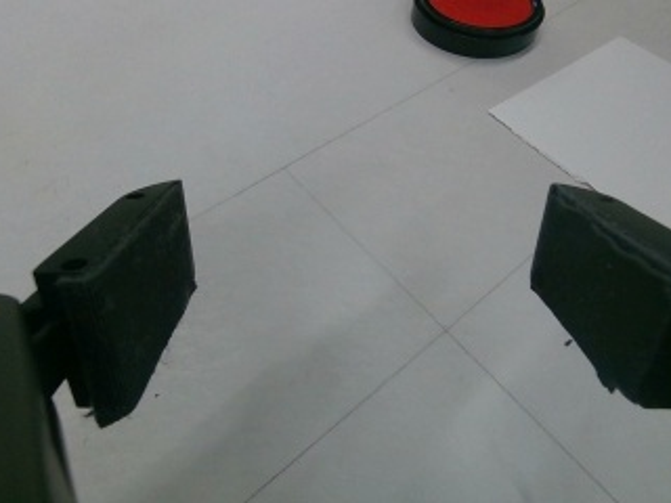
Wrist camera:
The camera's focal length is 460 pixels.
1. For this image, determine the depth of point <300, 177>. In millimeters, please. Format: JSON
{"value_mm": 185}
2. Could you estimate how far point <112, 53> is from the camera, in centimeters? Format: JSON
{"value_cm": 22.5}
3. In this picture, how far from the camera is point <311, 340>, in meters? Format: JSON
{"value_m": 0.148}
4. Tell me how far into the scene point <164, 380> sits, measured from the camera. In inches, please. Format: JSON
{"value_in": 5.5}
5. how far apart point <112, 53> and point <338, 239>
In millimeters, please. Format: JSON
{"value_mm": 157}
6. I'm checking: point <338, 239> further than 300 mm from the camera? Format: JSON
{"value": false}
